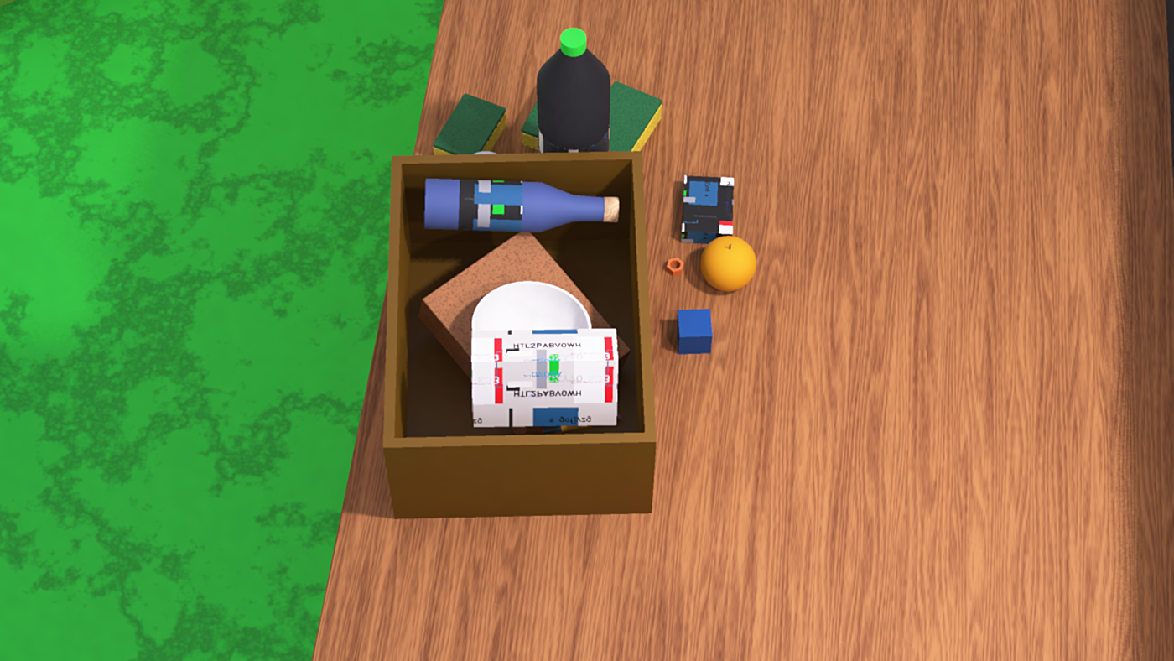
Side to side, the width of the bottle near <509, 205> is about 0.06 metres.
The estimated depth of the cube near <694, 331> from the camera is 2.55 metres.
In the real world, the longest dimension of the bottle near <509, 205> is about 0.23 metres.
